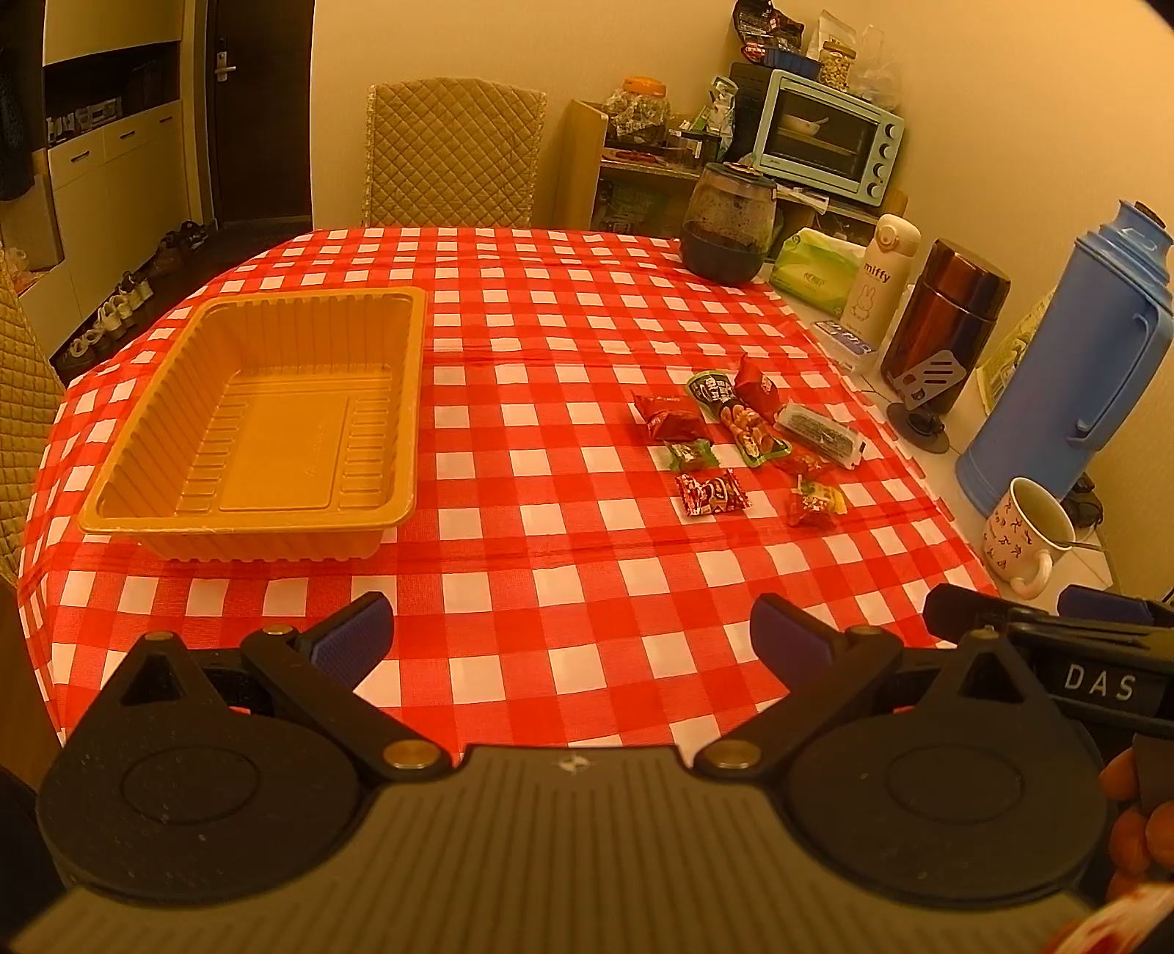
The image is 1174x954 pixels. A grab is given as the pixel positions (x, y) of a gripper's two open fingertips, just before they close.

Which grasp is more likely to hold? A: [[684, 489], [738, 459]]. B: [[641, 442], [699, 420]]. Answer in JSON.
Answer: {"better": "B", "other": "slips"}

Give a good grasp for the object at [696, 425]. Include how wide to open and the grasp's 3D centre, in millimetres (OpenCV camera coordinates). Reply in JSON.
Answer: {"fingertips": [[628, 435], [712, 425]], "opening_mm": 81, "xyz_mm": [83, -28, 447]}

